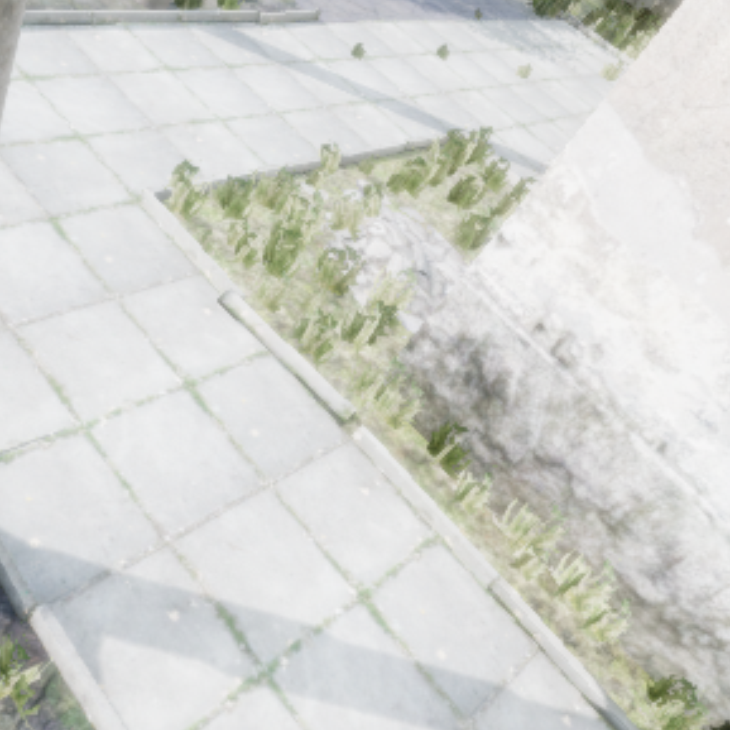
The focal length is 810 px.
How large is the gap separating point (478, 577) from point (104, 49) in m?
7.02

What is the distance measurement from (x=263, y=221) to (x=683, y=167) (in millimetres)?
4008

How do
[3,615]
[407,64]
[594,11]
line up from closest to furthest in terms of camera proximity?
[3,615] → [407,64] → [594,11]

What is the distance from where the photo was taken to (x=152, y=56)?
30.8 ft

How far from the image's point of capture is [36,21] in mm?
8564

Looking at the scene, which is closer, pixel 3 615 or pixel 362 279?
pixel 3 615

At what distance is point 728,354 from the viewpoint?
566cm

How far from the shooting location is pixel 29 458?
4963 millimetres

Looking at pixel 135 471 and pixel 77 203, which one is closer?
pixel 135 471

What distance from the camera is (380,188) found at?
944 cm

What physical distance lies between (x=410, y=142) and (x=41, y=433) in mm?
7143

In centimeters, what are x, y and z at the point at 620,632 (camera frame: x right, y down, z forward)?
(175, 194, 647)

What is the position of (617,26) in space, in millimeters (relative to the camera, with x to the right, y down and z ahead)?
(5396, -7639, 19665)

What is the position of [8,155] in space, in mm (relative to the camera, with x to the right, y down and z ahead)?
(-3264, -1925, 6851)

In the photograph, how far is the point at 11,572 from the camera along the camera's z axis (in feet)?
14.0

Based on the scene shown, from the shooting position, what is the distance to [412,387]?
6.83m

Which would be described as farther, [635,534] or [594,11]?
[594,11]

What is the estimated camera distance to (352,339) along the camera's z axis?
7.52 meters

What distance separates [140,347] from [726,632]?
4.57m

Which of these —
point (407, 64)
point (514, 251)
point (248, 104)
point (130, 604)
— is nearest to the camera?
point (130, 604)

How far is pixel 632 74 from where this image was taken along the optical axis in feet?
17.9

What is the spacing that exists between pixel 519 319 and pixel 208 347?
94.3 inches

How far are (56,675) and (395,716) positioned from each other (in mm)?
2141
